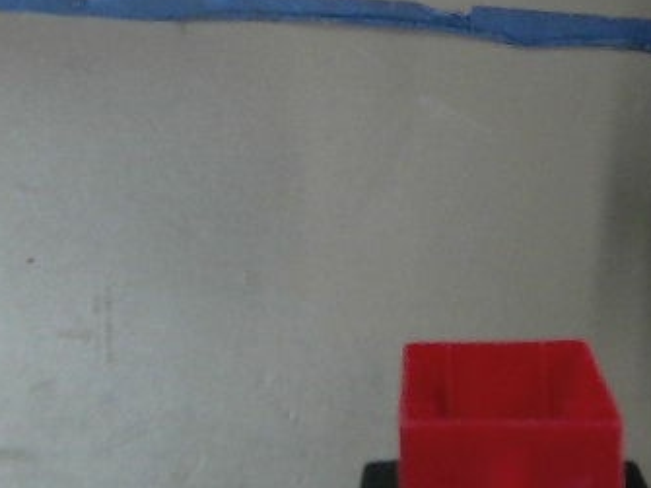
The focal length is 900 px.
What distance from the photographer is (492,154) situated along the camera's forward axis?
0.219 meters

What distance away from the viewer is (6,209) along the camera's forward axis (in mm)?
239

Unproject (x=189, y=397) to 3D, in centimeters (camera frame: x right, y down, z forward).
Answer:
(-3.5, 4.0, 24.3)

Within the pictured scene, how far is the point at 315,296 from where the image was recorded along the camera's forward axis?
0.764ft

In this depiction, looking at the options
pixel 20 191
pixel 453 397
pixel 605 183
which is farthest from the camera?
pixel 20 191

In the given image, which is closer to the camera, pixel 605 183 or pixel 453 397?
pixel 453 397

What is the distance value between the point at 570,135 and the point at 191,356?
11.2 centimetres

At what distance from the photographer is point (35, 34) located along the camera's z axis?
0.229 metres

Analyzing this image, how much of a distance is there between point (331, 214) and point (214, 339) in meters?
0.045

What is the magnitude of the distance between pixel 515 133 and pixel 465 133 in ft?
0.041

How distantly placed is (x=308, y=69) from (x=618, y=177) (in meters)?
0.082

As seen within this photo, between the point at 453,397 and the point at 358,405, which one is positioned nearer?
the point at 453,397

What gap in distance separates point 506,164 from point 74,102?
108 millimetres

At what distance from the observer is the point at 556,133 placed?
216 millimetres

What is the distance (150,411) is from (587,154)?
0.131 metres

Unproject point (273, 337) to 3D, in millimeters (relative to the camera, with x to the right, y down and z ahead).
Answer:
(-13, 24, 236)

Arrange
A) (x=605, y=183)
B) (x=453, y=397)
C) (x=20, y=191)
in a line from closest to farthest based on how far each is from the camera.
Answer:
1. (x=453, y=397)
2. (x=605, y=183)
3. (x=20, y=191)

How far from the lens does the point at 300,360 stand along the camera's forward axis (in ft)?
0.777

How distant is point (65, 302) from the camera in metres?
0.242

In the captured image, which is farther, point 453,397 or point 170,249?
point 170,249

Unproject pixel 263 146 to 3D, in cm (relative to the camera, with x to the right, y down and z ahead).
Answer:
(-1.5, -2.4, 22.7)

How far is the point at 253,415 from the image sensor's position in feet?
0.792

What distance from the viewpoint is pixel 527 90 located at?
0.215 meters
